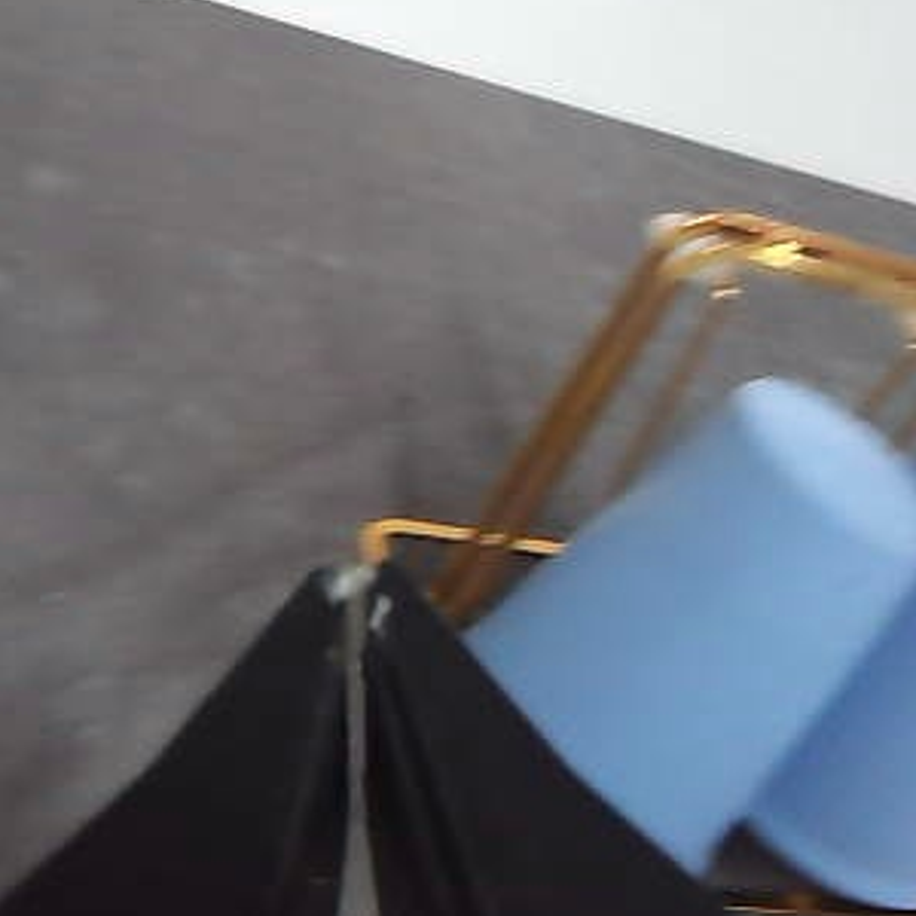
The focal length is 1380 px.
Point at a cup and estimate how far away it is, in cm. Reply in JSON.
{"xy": [703, 618], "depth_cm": 32.1}
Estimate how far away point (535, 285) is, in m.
0.638
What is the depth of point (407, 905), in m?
0.098
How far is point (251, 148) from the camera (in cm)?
63.8
